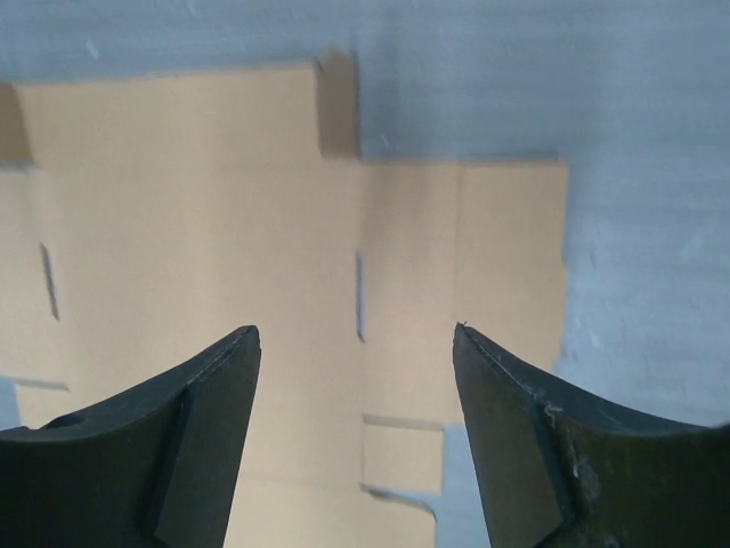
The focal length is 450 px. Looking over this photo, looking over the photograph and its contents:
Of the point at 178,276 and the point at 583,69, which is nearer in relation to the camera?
the point at 583,69

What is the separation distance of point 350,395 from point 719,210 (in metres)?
0.25

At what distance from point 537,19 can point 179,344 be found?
32.5 cm

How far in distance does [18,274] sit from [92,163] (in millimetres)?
123

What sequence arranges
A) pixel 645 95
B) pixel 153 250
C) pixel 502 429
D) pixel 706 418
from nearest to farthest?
pixel 502 429 → pixel 645 95 → pixel 706 418 → pixel 153 250

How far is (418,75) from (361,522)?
1.060ft

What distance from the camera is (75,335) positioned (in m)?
0.37

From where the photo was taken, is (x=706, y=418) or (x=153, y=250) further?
(x=153, y=250)

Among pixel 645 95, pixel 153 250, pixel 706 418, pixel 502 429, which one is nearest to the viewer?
pixel 502 429

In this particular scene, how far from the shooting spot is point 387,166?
0.28 m

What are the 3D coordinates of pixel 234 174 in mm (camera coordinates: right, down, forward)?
(-85, -72, 307)

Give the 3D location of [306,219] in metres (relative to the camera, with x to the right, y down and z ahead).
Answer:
(-0.036, -0.040, 0.303)

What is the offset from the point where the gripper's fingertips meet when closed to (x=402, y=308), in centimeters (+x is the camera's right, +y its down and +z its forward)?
(3.1, 0.2, 15.3)

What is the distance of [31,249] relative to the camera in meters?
0.36

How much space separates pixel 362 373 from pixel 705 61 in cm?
27.2

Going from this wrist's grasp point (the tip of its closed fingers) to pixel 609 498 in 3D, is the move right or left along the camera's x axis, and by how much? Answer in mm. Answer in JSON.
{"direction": "right", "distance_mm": 36}

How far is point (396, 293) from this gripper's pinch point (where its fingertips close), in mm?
155

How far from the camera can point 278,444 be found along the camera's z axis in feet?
1.14

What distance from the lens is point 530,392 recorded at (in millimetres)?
89

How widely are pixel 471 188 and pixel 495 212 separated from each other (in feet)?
0.07

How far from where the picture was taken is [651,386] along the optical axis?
27.9 centimetres

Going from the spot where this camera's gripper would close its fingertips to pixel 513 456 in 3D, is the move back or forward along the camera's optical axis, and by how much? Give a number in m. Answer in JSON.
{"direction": "back", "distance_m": 0.056}

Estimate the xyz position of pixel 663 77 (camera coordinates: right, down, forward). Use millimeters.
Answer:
(166, -110, 242)

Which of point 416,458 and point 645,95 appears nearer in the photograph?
point 645,95

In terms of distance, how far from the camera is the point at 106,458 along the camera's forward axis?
2.46 inches

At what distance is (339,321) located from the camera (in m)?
0.31

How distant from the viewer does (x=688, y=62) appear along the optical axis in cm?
23.9
